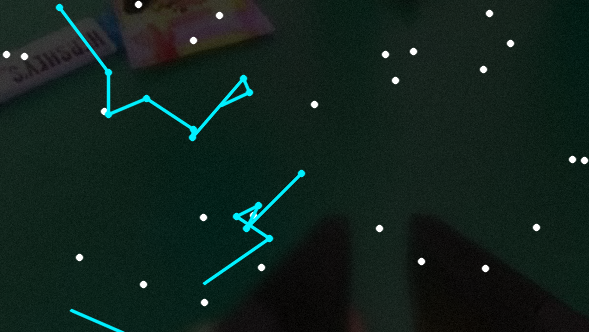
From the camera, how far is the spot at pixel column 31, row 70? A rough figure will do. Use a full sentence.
In this image, the depth of the spot at pixel column 31, row 70 is roughly 34 centimetres.
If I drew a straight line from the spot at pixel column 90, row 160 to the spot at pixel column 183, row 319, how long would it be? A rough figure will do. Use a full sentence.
The spot at pixel column 90, row 160 and the spot at pixel column 183, row 319 sit about 10 centimetres from each other.
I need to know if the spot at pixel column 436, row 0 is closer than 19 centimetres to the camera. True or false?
false
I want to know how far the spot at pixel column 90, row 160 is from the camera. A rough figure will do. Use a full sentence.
The spot at pixel column 90, row 160 sits 30 centimetres from the camera.
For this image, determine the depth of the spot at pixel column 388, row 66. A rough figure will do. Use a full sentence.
By my estimate, the spot at pixel column 388, row 66 is 33 centimetres from the camera.
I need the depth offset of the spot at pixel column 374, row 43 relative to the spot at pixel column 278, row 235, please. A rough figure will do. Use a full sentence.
With the spot at pixel column 278, row 235 set to zero depth, the spot at pixel column 374, row 43 sits at 8 centimetres.
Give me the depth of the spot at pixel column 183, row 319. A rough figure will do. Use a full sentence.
The estimated depth of the spot at pixel column 183, row 319 from the camera is 25 centimetres.
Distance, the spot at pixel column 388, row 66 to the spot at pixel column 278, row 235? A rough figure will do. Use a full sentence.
The Euclidean distance from the spot at pixel column 388, row 66 to the spot at pixel column 278, row 235 measures 12 centimetres.
